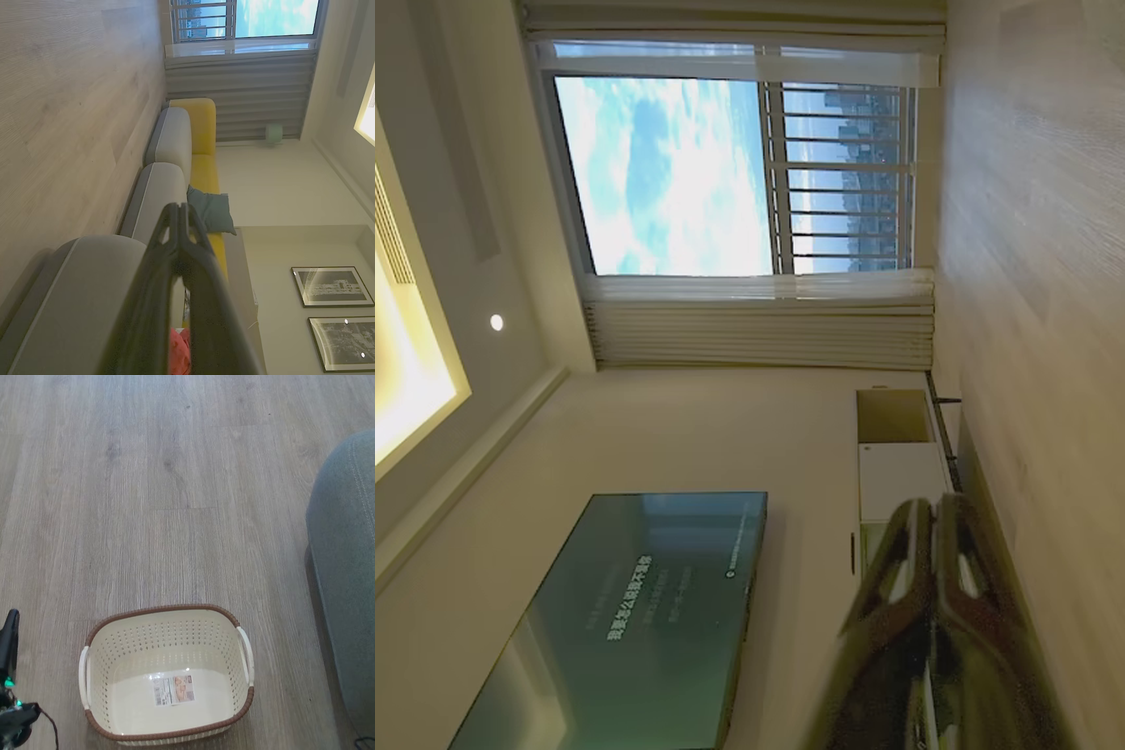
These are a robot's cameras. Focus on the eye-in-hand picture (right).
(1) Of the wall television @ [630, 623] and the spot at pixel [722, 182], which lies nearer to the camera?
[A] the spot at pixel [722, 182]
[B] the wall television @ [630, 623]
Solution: B
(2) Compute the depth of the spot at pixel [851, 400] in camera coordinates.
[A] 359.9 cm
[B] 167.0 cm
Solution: A
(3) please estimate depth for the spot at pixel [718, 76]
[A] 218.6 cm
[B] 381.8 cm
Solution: B
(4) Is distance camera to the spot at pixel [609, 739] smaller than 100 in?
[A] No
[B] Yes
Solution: B
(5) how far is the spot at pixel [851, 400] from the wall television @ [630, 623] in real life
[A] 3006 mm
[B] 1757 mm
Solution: B
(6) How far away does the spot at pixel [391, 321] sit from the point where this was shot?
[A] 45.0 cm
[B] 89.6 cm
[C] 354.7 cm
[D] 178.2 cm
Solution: C
